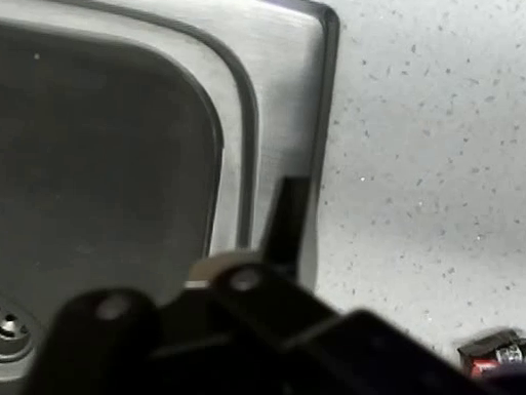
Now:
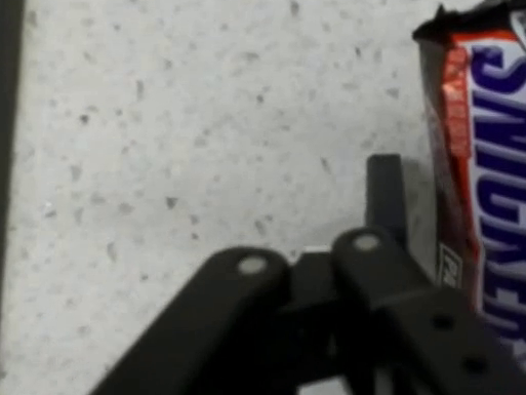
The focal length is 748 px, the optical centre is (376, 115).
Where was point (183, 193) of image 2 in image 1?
out of view
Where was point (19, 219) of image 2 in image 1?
out of view
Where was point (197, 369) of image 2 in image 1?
on the gripper
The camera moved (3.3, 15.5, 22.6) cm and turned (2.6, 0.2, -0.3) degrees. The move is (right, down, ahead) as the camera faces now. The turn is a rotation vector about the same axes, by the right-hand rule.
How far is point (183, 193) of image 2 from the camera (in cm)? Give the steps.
In image 1: out of view, so can't triangulate
Depth ≈ 17.5 cm
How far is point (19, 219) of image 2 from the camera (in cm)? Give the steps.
In image 1: out of view, so can't triangulate
Depth ≈ 17.6 cm
